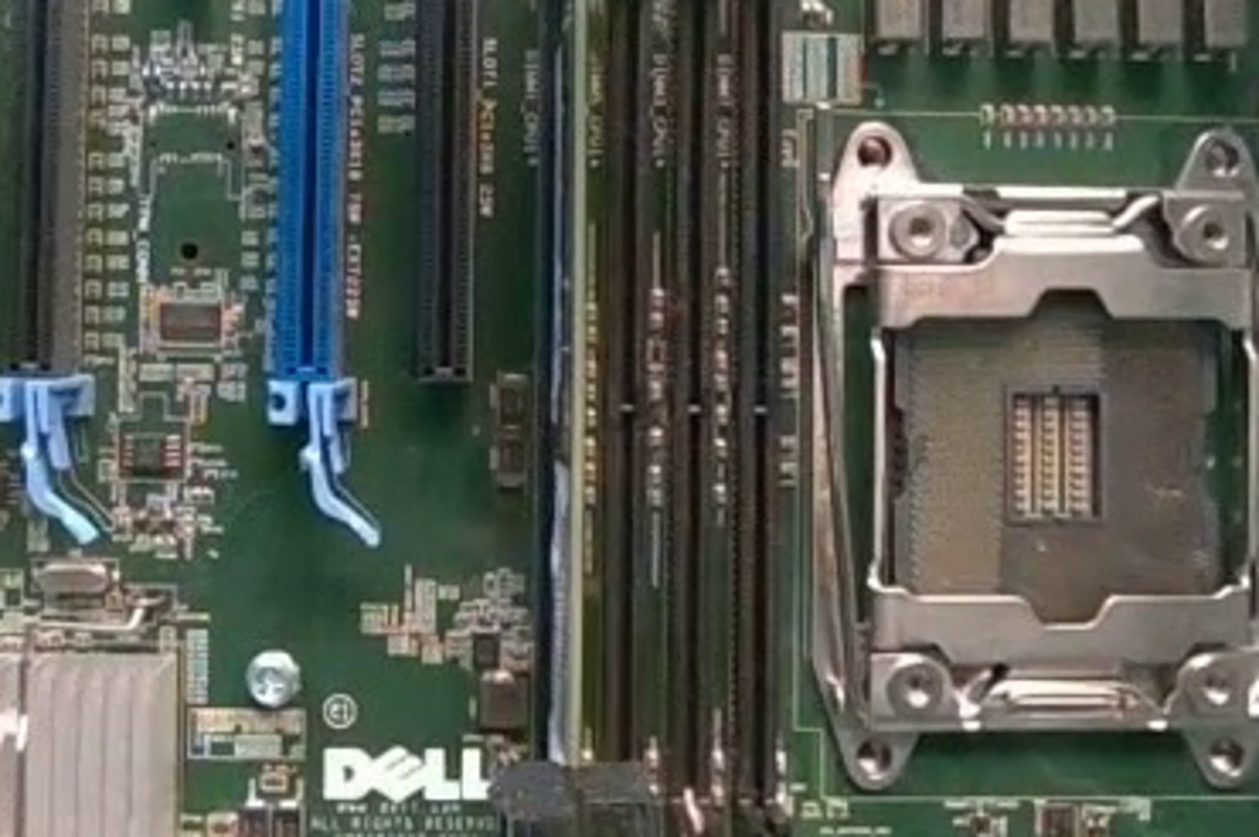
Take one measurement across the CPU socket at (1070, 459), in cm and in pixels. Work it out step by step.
Physical size ~ 8.4 cm
Edges: (1070, 192), (1070, 729)
Size in the image = 729 - 192 = 537 px
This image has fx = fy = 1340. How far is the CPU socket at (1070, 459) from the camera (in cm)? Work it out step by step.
Distance from the camera = focal length * physical size / size in the image = 1340 * 8.4 / 537 = 21.0 cm
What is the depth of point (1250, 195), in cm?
21.5
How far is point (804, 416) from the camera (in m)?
0.212
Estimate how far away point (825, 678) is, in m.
0.210
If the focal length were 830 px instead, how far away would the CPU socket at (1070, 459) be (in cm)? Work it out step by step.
Distance from the camera = focal length * physical size / size in the image = 830 * 8.4 / 537 = 13.0 cm
